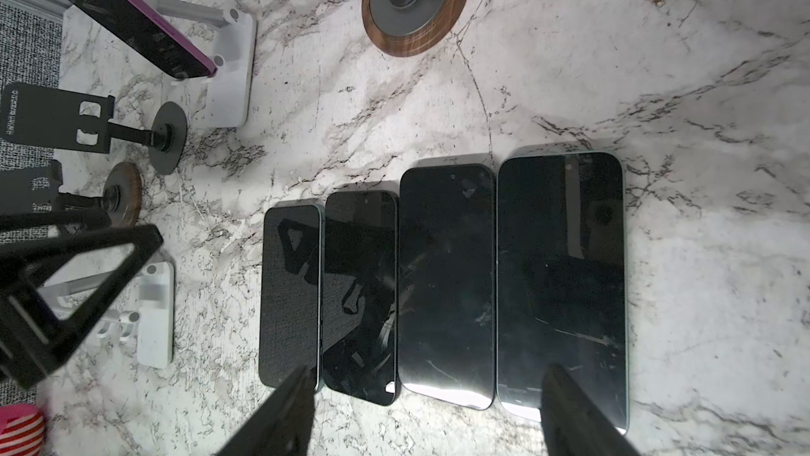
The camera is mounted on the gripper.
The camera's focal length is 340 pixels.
Need to align with the white stand seen at (232,23): what's my horizontal and vertical correction? -> 19.4 centimetres left / 7.7 centimetres up
How far in front of the end effector tip, along its axis, is the white stand seen at (232,23)? -> about 32.6 centimetres
